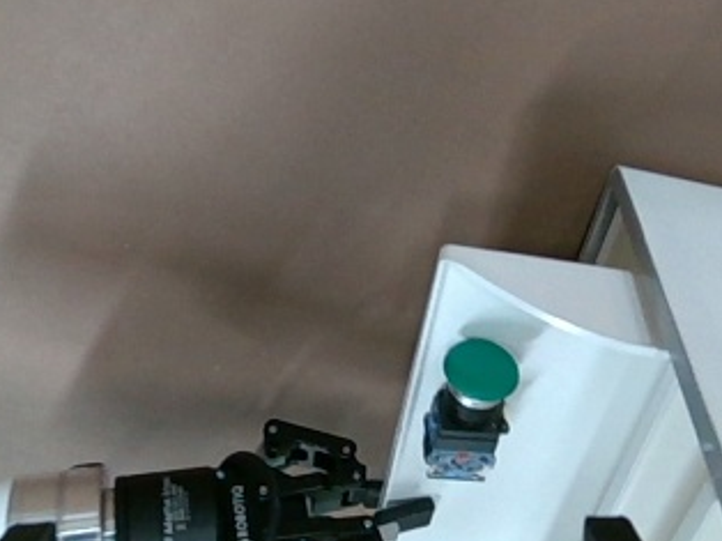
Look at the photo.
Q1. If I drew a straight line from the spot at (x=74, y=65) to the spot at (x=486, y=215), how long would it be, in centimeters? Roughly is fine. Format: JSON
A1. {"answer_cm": 25}

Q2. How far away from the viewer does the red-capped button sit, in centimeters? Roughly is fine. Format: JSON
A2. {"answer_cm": null}

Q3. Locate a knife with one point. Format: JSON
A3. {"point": null}

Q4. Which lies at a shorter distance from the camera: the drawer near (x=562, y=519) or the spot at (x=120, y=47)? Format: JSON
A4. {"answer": "spot at (x=120, y=47)"}

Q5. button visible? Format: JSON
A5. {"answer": true}

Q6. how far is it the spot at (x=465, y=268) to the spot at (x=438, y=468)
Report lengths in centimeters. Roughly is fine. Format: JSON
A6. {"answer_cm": 13}

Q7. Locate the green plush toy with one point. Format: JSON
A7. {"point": null}

